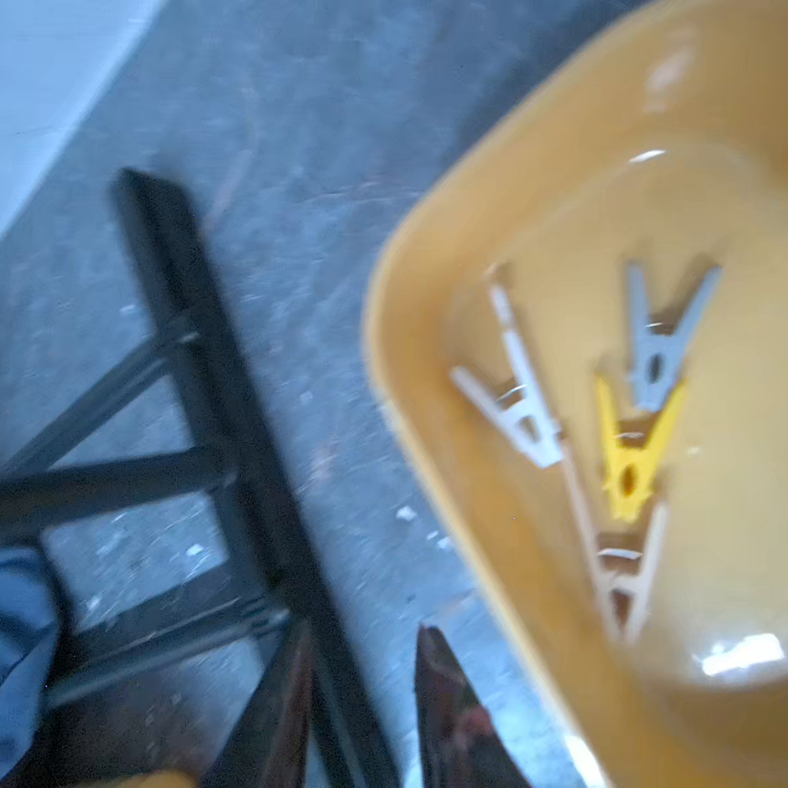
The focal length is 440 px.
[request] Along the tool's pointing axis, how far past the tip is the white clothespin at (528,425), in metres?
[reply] about 0.114 metres
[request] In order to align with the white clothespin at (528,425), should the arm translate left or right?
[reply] right
